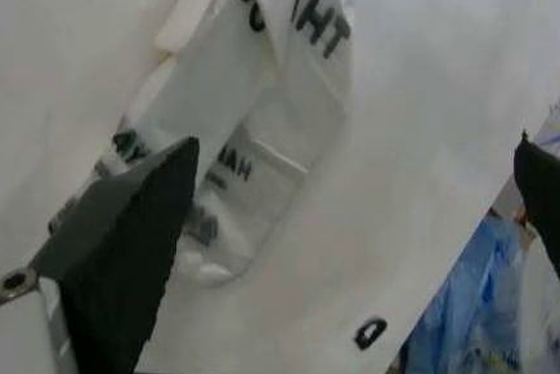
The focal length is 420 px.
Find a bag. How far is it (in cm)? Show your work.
Location: (250, 80)
Endpoints: (167, 19), (349, 91)
Size in the image = √((349 - 167)² + (91 - 19)²) = 196 px
Real size ≈ 18.6 cm
Distance from the camera = focal length · real size / size in the image = 420 · 18.6 / 196 = 39.9 cm
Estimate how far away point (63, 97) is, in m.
0.34
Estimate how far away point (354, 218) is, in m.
0.56
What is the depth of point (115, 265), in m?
0.08
